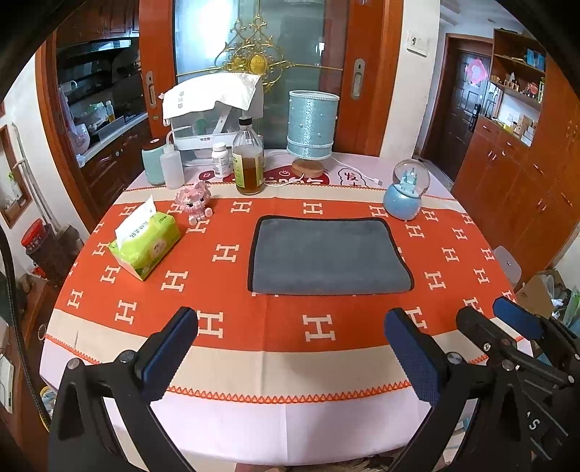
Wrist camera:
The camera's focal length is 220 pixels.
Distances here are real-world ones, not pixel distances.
From the point at (x=364, y=427) to the point at (x=281, y=126) it is 35 in.
The range from the camera to the point at (x=226, y=262) is 16 in.
The z-distance from the camera to the point at (x=364, y=427) is 9 in.
Measured point to point, the point at (x=275, y=403) and the point at (x=426, y=246) are 18 in apart.
Measured from the camera, the point at (x=426, y=246) is 18 in away.
